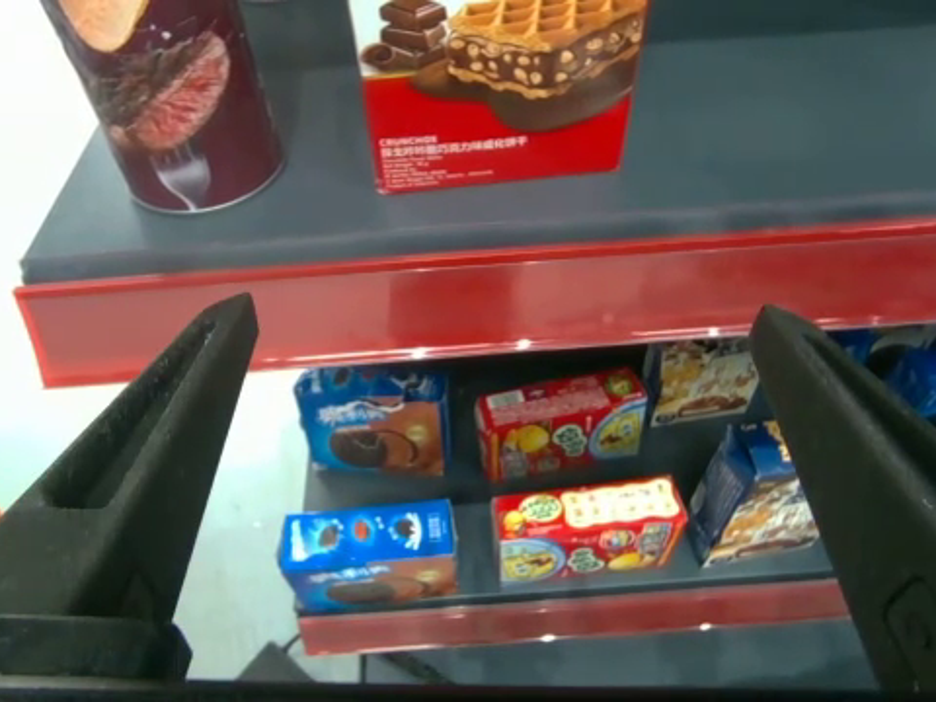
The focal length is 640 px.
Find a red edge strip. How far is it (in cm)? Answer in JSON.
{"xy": [806, 601], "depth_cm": 54.6}
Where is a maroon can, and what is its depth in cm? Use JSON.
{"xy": [160, 55], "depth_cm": 20.7}
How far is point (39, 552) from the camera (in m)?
0.07
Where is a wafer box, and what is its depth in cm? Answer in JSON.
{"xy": [498, 77], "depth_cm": 21.9}
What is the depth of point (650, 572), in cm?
54.5
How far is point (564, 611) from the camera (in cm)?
54.5
